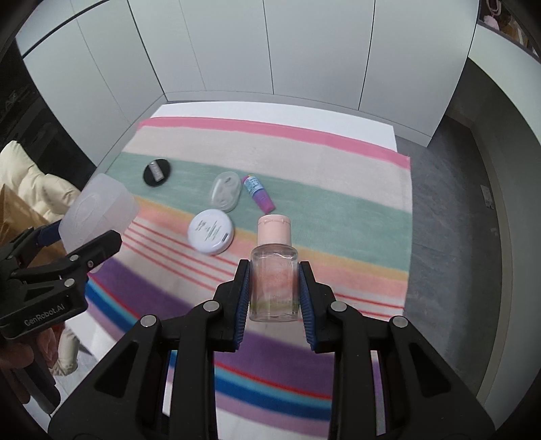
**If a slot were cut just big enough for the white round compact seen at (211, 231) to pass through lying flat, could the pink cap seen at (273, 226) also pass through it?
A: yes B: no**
A

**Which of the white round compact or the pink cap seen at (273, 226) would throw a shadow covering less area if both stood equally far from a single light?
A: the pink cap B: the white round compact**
A

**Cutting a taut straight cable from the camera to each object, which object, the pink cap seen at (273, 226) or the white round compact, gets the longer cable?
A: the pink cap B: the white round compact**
B

